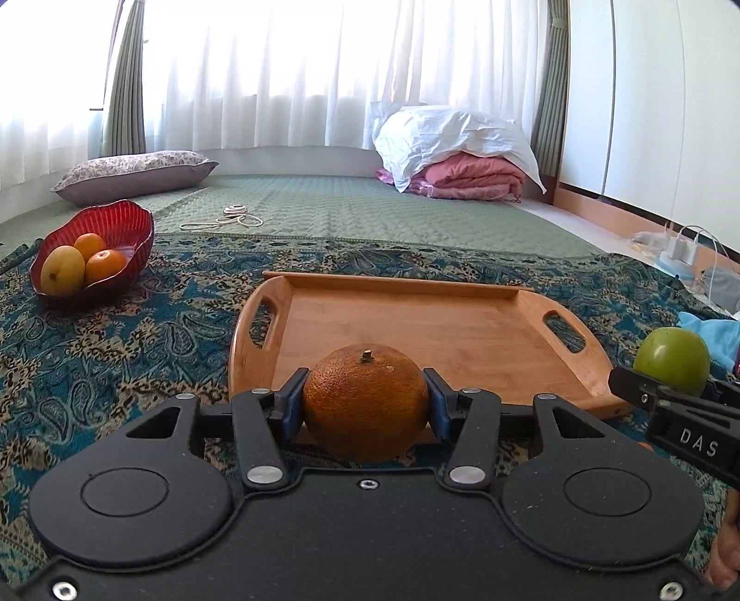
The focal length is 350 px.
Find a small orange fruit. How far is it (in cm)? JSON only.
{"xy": [104, 264], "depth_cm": 36.0}
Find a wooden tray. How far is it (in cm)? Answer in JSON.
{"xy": [486, 336], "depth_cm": 37.0}
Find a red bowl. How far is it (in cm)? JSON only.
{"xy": [121, 224], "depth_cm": 45.4}
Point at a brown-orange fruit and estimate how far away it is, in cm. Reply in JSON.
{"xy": [366, 399], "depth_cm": 10.9}
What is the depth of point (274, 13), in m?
1.22
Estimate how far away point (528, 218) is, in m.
1.15
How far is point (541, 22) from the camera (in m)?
1.31
